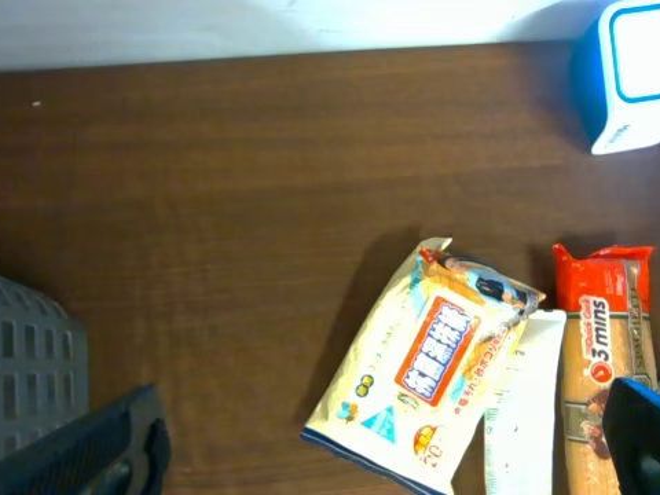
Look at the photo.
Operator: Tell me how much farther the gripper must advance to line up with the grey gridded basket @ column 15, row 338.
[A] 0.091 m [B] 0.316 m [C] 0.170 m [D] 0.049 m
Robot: [C]
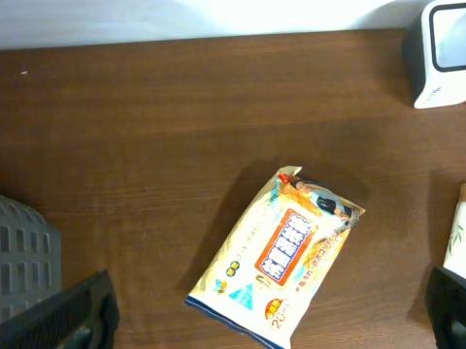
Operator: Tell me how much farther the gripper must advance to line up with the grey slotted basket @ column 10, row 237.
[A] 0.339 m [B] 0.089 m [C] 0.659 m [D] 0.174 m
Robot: [D]
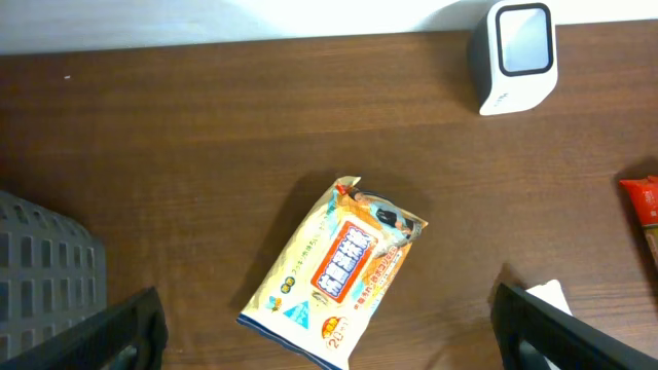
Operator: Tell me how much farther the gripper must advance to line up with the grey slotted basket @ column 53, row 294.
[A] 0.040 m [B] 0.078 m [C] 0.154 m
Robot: [C]
